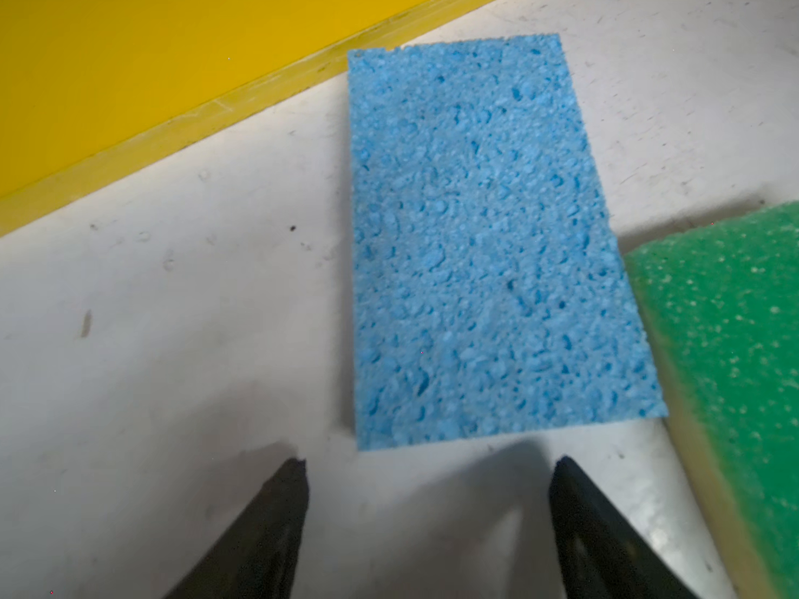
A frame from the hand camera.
Hey, is the blue sponge at (501, 340) more than 0.02 m away from the gripper's fingertips if you measure in a straight line?
(A) Yes
(B) No
Answer:
(A)
Which 3D move takes the bright green sponge at (797, 334) to the blue sponge at (501, 340), stated as camera left/right, up/down and forward/back distances?
(A) 0.071 m left / 0.002 m down / 0.006 m forward
(B) 0.071 m right / 0.002 m down / 0.006 m forward
Answer:
(A)
